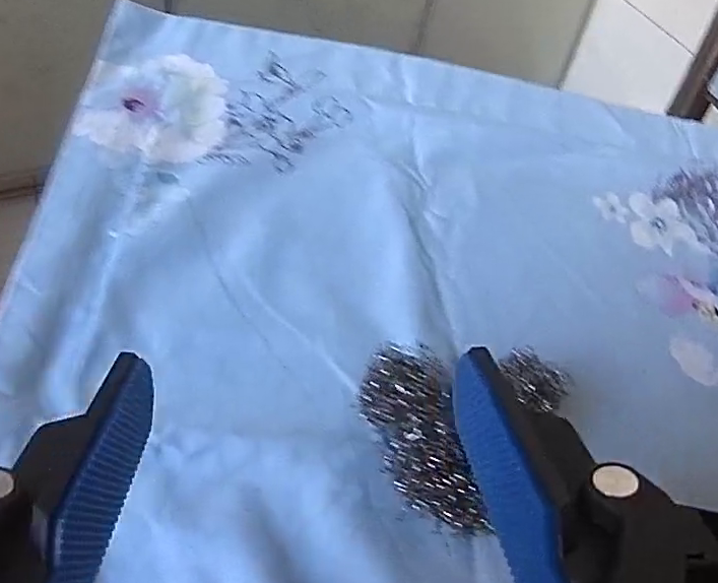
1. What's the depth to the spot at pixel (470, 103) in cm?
34.7
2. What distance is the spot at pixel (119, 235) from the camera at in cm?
24.8
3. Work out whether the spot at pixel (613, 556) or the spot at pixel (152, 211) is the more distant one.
spot at pixel (152, 211)
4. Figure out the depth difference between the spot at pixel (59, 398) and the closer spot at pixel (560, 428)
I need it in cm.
10.2
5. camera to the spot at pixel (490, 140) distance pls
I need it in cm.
33.6
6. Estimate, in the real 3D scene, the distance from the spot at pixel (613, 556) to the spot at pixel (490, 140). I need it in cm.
29.3
